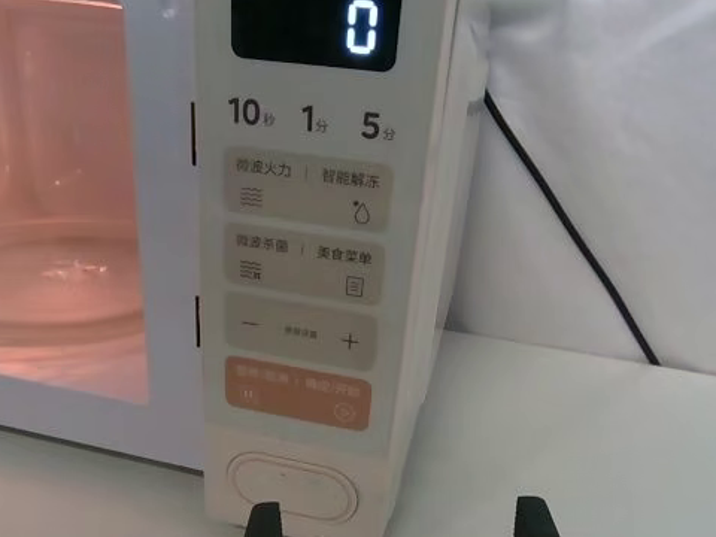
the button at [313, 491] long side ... 56 mm
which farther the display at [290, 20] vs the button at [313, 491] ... The button
